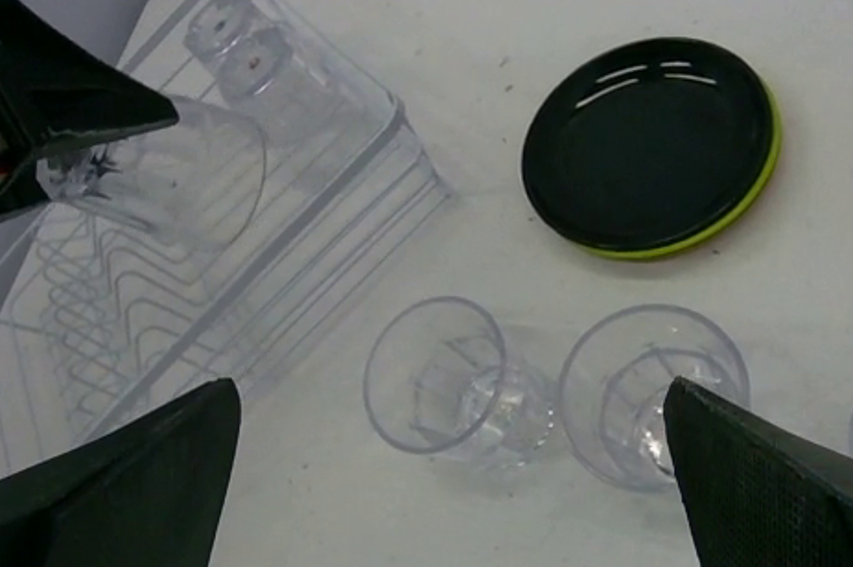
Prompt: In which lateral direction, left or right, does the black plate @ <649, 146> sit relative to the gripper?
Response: right

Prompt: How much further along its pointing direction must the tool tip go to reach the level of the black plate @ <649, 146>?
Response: approx. 26.2 centimeters

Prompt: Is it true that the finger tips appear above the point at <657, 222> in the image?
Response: no

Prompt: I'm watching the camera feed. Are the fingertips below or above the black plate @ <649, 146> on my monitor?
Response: below

